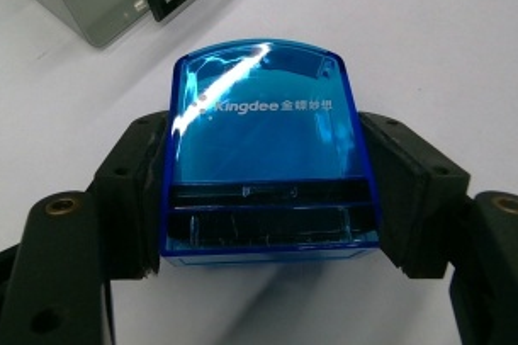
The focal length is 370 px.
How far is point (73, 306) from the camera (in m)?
0.049
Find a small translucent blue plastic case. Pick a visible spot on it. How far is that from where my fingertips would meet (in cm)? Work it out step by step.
Where the fingertips would meet: at (272, 147), depth ≈ 11.2 cm
Small translucent blue plastic case: at (270, 196), depth ≈ 8.3 cm
Forward = object depth - fingertip depth = 8.3 - 11.2 = -2.9 cm
Right of the fingertips ≈ -0.3 cm
Down from the fingertips ≈ 1.0 cm
Distance = sqrt(forward^2 + right^2 + down^2) = sqrt((-2.9)^2 + (-0.3)^2 + 1.0^2) = 3.1 cm
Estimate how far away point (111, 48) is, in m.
0.144
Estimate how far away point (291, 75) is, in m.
0.099
